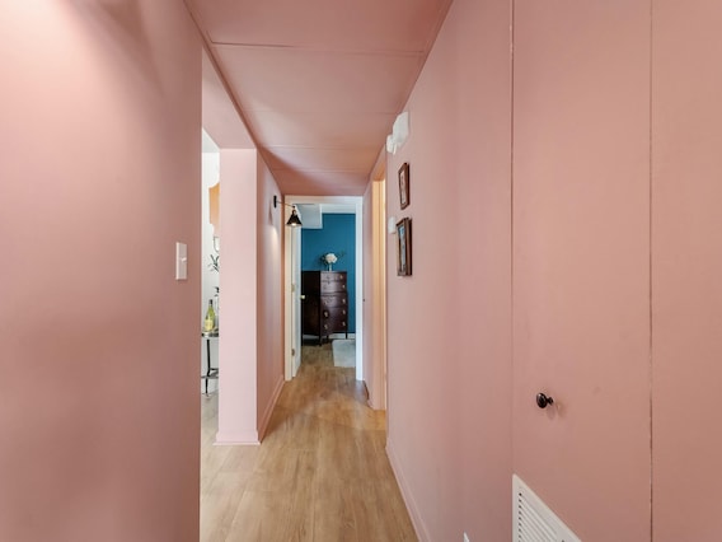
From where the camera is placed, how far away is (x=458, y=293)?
1.24 m

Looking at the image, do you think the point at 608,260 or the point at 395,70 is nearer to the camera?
the point at 608,260

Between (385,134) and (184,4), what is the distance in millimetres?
1512

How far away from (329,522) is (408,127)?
6.96 feet

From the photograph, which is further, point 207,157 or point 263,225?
point 207,157

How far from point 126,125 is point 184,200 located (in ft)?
1.32

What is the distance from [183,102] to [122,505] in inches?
49.2

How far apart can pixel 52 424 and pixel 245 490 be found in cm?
178

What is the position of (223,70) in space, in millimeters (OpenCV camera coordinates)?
(-675, -975, 1670)

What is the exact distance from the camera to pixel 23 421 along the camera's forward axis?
0.56 m

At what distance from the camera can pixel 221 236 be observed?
263cm

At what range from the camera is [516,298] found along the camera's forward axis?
0.88 metres

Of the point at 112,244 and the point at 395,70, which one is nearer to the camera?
the point at 112,244

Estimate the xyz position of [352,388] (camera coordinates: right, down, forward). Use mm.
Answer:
(-104, 1340, 3982)

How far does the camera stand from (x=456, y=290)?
1251 millimetres

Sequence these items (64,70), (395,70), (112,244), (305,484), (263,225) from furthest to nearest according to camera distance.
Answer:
1. (263,225)
2. (305,484)
3. (395,70)
4. (112,244)
5. (64,70)

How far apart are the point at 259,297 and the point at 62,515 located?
2147 mm

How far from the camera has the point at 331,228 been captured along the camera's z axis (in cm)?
720

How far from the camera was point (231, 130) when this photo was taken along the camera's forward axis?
7.34 ft

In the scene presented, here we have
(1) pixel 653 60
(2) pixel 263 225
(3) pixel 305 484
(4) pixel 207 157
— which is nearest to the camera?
(1) pixel 653 60

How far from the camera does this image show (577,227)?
671mm

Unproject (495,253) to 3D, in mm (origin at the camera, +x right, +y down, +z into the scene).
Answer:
(368, -47, 986)

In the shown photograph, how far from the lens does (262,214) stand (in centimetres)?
288
